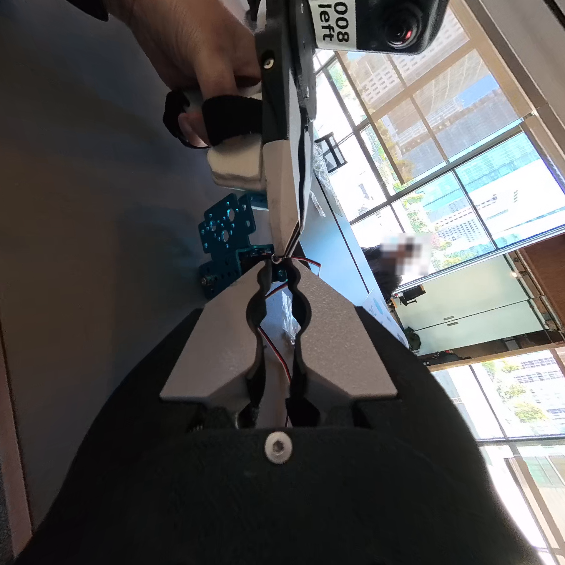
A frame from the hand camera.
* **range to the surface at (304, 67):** 0.15 metres
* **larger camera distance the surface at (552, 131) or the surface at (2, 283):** the surface at (552, 131)
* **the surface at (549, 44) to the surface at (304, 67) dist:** 4.05 metres
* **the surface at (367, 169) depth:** 3.54 metres
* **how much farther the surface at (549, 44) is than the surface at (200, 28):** 2.20 metres
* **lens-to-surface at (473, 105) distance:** 2.85 metres
